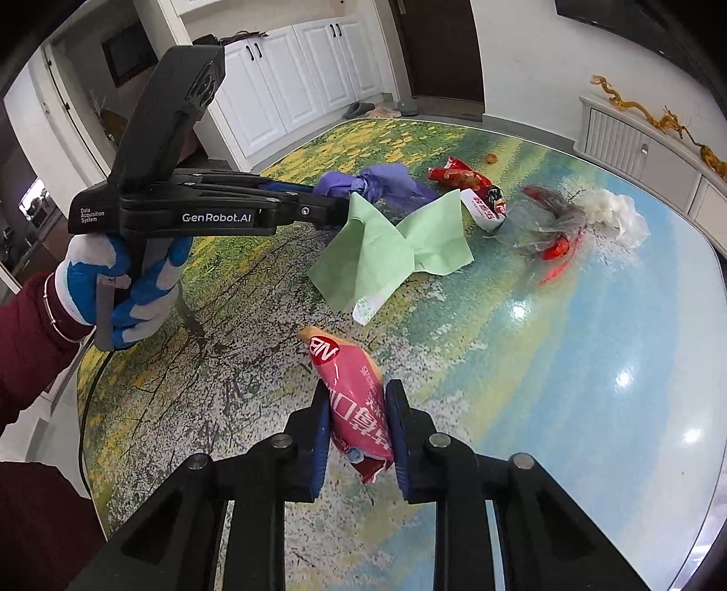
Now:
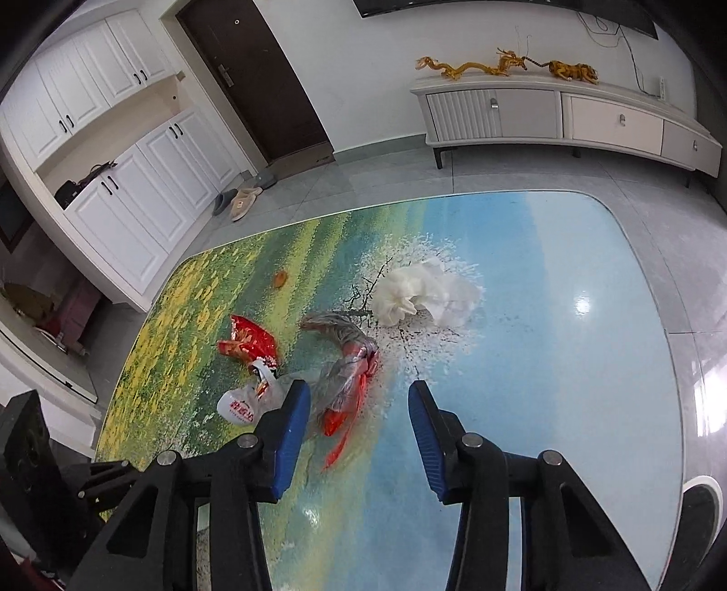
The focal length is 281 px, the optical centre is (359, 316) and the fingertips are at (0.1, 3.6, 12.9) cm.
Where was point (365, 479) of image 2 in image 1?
[567, 307]
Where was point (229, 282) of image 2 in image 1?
[427, 143]
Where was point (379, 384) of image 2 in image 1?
[579, 251]
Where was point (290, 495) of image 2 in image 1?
[494, 298]
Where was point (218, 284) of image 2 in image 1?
[412, 140]
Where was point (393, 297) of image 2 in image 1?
[600, 204]
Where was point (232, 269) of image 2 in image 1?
[430, 137]
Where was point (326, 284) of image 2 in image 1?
[535, 179]
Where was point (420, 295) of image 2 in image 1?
[617, 213]
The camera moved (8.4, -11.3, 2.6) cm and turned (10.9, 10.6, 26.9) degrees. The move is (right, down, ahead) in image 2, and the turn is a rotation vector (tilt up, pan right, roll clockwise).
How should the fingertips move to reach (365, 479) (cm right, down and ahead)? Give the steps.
Same point in image 1: (567, 307)
Lens distortion: too large to triangulate
Depth ≈ 12.8 cm
Right of the camera ≈ 0.3 cm
Down from the camera ≈ 8.5 cm
Offset = (right, down, depth) − fingertips = (0.3, 8.5, 12.8) − (0.1, 3.6, 12.9) = (0.2, 4.9, -0.1) cm
Between the fingers? no
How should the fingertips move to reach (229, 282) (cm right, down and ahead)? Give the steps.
Same point in image 1: (427, 143)
Lens distortion: too large to triangulate
Depth ≈ 28.8 cm
Right of the camera ≈ -14.5 cm
Down from the camera ≈ -3.9 cm
Offset = (right, down, depth) − fingertips = (-14.5, -3.9, 28.8) − (0.1, 3.6, 12.9) = (-14.6, -7.5, 15.9) cm
Between the fingers? no
